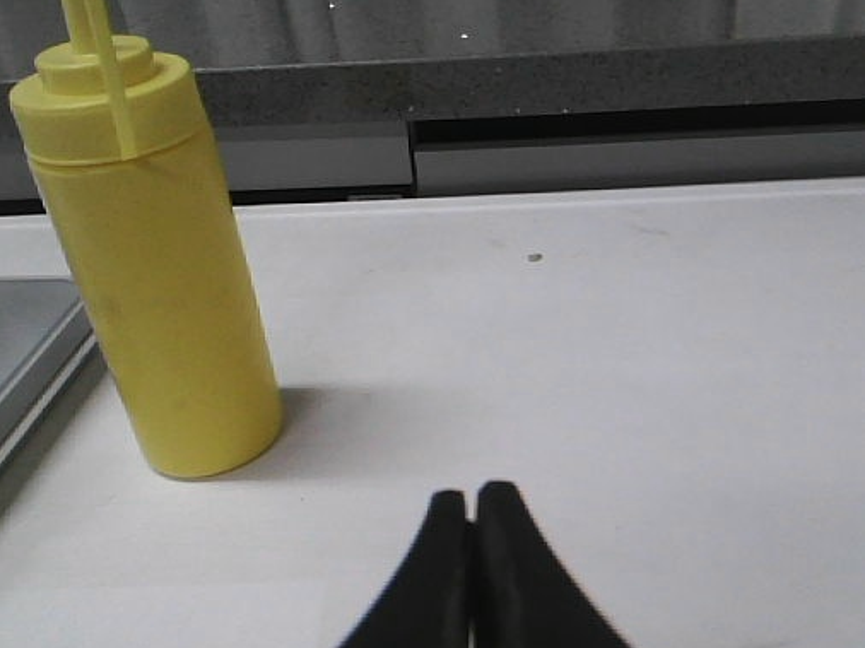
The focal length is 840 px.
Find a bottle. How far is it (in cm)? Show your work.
Position in the image: (115, 130)
Edge pixels: (57, 230), (222, 175)
Span in pixels = sqrt((222 - 57)^2 + (230 - 175)^2) = 174 px
Real span ≈ 5.9 cm
Distance = focal length * real span / span in pixels = 840 * 5.9 / 174 = 28.5 cm
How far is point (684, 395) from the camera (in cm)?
38.3
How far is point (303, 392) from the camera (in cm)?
40.6
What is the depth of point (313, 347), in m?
0.439
